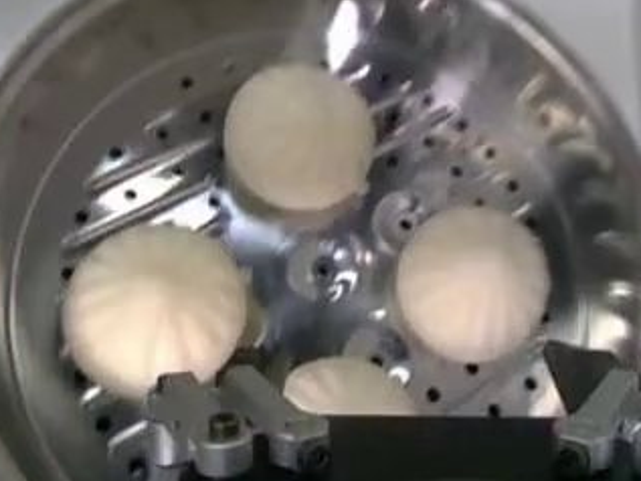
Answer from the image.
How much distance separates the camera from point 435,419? about 16.7 cm
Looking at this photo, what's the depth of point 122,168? about 34.6 cm
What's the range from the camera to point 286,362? about 32.5 cm
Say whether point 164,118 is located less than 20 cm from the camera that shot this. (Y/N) N
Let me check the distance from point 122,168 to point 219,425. about 22.0 cm
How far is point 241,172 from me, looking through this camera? about 33.2 cm
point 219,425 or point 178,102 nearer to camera point 219,425
